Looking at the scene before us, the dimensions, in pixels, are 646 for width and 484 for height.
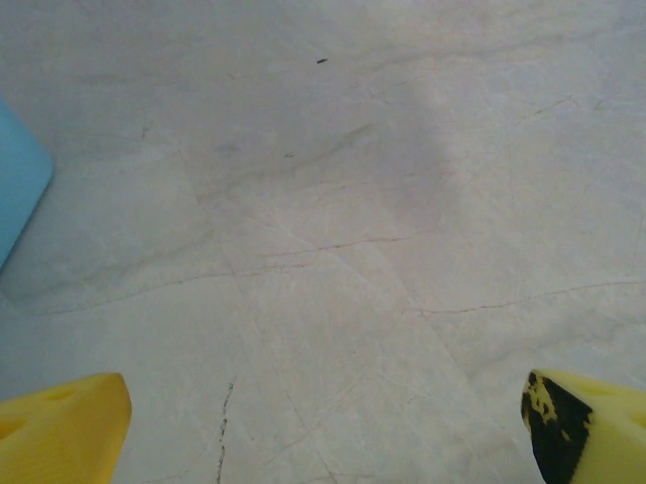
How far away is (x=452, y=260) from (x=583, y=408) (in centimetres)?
8.8

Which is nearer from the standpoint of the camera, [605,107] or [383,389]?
[383,389]

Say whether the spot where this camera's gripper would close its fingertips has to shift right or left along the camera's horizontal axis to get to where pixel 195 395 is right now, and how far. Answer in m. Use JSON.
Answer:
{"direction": "left", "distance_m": 0.045}

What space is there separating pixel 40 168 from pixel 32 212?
0.022 metres

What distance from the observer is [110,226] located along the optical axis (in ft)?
0.609

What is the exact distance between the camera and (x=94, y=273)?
17.2 centimetres

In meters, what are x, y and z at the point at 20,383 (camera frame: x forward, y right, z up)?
(0.148, -0.112, -0.053)

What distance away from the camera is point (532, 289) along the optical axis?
0.484ft

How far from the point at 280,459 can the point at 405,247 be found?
0.090 metres

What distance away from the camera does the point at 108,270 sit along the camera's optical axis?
0.172 meters

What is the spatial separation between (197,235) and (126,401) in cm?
9.4

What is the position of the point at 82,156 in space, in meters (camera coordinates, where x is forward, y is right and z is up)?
(0.215, -0.129, 0.047)

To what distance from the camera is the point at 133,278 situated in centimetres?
16.8

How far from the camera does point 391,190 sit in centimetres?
18.0

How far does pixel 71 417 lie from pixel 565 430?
0.096m

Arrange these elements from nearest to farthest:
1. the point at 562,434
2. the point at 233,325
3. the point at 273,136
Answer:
the point at 562,434 → the point at 233,325 → the point at 273,136

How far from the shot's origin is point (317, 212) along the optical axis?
17.7 cm

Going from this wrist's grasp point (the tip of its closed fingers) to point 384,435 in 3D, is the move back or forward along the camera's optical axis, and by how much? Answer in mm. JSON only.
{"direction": "forward", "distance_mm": 34}

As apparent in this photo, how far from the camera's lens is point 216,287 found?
0.532ft

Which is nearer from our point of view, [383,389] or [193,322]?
[383,389]

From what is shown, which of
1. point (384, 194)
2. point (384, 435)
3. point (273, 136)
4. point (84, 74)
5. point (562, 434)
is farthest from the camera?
point (84, 74)

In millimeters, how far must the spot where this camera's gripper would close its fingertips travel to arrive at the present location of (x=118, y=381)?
47

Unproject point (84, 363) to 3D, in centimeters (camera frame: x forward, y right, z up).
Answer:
(15.0, -8.9, -4.6)

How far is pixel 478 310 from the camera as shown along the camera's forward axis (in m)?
0.146

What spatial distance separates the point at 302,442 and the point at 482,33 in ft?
0.798

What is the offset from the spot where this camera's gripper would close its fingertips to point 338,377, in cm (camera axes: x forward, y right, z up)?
(4.5, 0.6, -1.2)

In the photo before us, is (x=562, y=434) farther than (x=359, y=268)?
No
